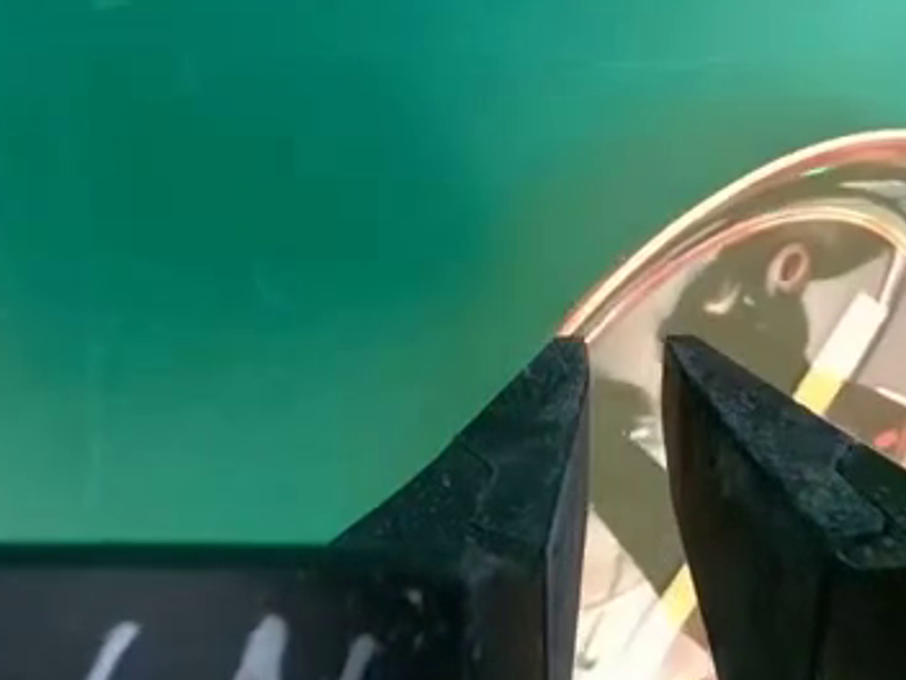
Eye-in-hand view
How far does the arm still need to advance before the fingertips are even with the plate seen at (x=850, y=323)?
Approx. 5.8 cm.
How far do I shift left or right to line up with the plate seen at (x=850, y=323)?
Right 5.2 cm.
